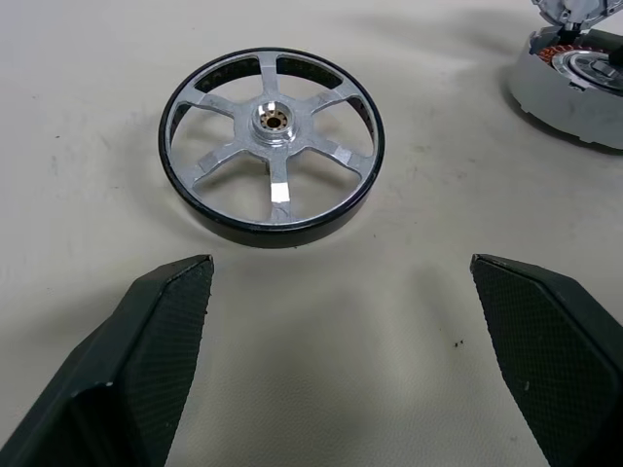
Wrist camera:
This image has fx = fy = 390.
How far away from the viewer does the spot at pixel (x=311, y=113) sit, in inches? 5.8 inches
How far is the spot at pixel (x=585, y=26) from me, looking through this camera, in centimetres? 22.2 centimetres
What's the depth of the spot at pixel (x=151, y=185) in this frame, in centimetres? 15.1 centimetres
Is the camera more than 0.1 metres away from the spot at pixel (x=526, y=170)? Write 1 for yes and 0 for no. 1
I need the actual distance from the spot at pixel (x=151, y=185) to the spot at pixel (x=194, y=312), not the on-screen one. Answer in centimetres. 8.4 centimetres
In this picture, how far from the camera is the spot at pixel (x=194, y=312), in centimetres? 8.6 centimetres
